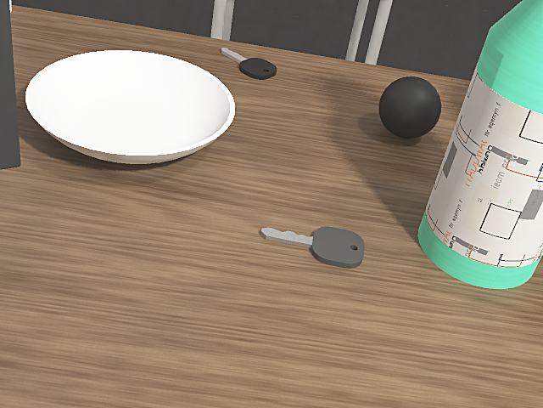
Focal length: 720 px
For this image, determine the depth of the bowl at (130, 105). Give it in centimetres. Roughly is fine. Digits only. 45
Please report the distance between the lens and the surface at (520, 231). Give it in centimetres. Roughly is fine. Digits only. 34
Of the ball at (410, 107) and the key at (325, 245), which is a longer way from the camera? ball
For the log: distance between the key at (325, 245) and the surface at (500, 144) in centimetres? Roughly is fine. Digits only. 10
What's the range from the camera to the surface at (446, 287) in centimetres? Roughly is fine. Digits only. 36
Who's closer to the camera, the surface at (500, 144) or the surface at (473, 47)? surface at (500, 144)
Camera-to-surface at (214, 96) range in centimetres? Roughly is fine. Digits only. 44
Please tell me whether the surface at (430, 259) or the surface at (18, 383) is farther from the camera. surface at (430, 259)
